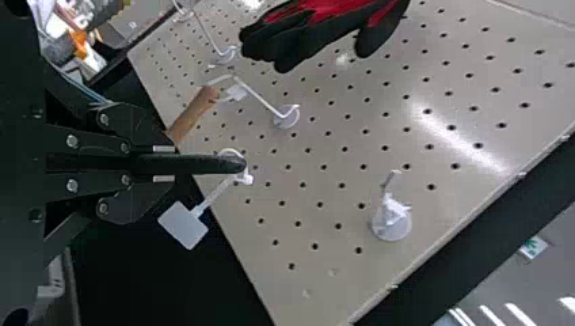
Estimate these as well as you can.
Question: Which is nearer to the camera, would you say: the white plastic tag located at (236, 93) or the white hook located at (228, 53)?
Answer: The white plastic tag.

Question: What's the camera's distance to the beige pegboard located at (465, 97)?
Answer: About 29.3 cm.

